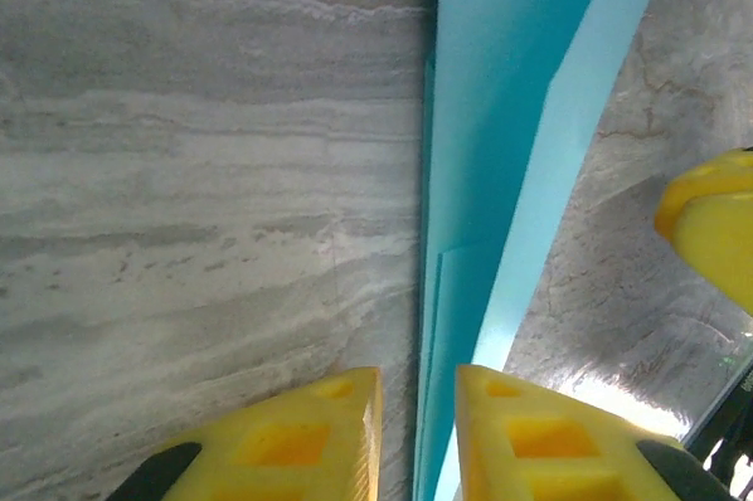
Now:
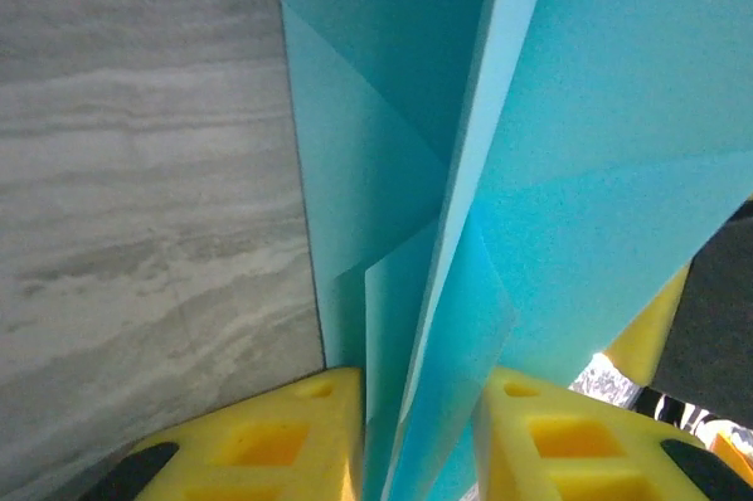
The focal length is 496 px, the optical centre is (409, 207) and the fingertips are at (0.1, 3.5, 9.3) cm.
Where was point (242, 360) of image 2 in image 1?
[366, 319]
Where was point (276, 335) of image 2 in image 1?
[390, 304]
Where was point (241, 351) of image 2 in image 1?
[366, 312]
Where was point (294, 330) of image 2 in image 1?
[402, 303]
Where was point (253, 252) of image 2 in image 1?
[385, 236]
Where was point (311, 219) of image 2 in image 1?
[425, 218]
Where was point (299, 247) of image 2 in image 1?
[413, 238]
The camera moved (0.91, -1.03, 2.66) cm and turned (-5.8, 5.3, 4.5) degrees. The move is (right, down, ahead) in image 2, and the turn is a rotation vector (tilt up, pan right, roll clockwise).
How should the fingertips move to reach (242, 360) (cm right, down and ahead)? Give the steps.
Match in image 1: (366, 319)
Lens distortion: small
Without the rotation = (366, 319) rotated by (5.8, -5.3, -4.5) degrees = (327, 273)
Parallax in y = 273 - 360 = -87 px
Pixels from centre = 273 - 207 = 66 px
Depth = (focal length × move down - pixels from centre × move ahead) / parallax = (496 × (-1.03) - 66 × 2.66) / (-87) = (-510.88 - 175.56) / (-87) = -686.44 / (-87) = 7.9 cm
Right of the camera = (x - centre x) × depth / focal length = (242 - 409) × 7.9 / 496 = -2.7 cm
Down from the camera = (y - centre y) × depth / focal length = (360 - 207) × 7.9 / 496 = 2.4 cm
Offset = (right, down, depth) - fingertips = (-2.7, 2.4, 7.9) - (0.1, 3.5, 9.3) = (-2.8, -1.1, -1.4) cm
Between the fingers? maybe
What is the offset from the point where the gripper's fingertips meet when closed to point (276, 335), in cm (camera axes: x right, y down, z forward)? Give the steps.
Match in image 1: (390, 304)
Lens distortion: small
Without the rotation = (390, 304) rotated by (5.8, -5.3, -4.5) degrees = (350, 256)
Parallax in y = 256 - 335 = -79 px
Pixels from centre = 256 - 207 = 49 px
Depth = (focal length × move down - pixels from centre × move ahead) / parallax = (496 × (-1.03) - 49 × 2.66) / (-79) = (-510.88 - 130.34) / (-79) = -641.22 / (-79) = 8.1 cm
Right of the camera = (x - centre x) × depth / focal length = (276 - 409) × 8.1 / 496 = -2.2 cm
Down from the camera = (y - centre y) × depth / focal length = (335 - 207) × 8.1 / 496 = 2.1 cm
Offset = (right, down, depth) - fingertips = (-2.2, 2.1, 8.1) - (0.1, 3.5, 9.3) = (-2.3, -1.4, -1.2) cm
Between the fingers? maybe
